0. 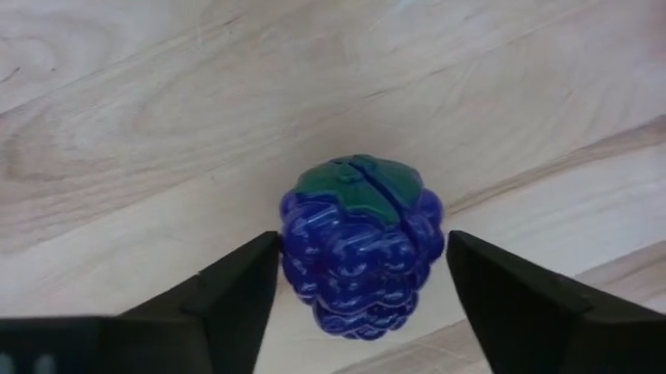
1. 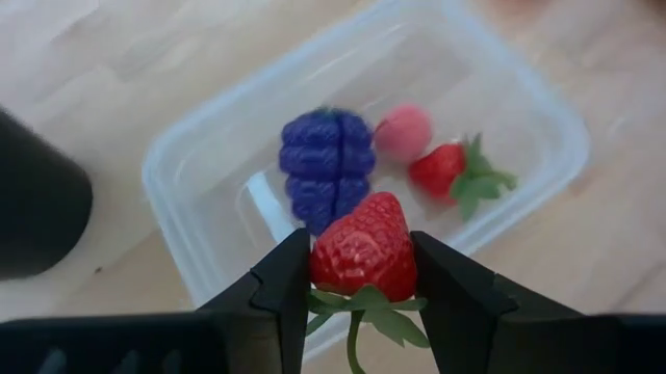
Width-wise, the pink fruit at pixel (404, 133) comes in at 3 cm.
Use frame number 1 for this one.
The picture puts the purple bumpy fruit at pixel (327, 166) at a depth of 15 cm.
